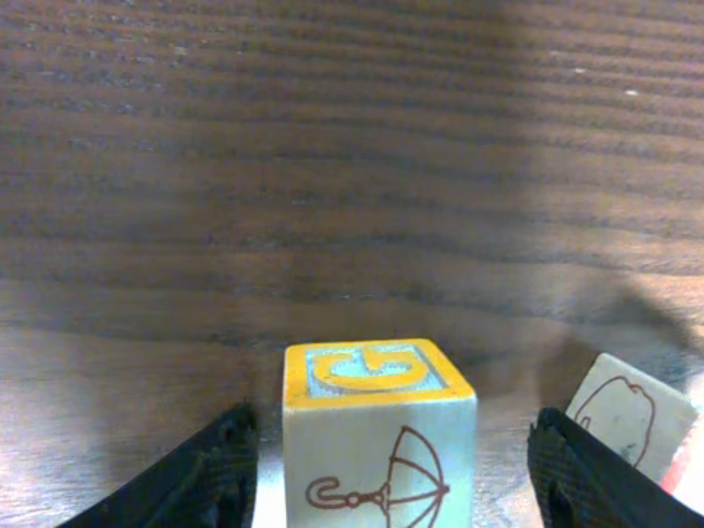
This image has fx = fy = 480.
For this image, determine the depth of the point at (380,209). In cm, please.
9.5
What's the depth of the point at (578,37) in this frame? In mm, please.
94
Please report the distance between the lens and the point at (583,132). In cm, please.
9.7
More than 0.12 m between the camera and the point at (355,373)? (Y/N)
N
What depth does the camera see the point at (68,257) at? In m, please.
0.090
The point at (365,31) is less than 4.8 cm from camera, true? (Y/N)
N
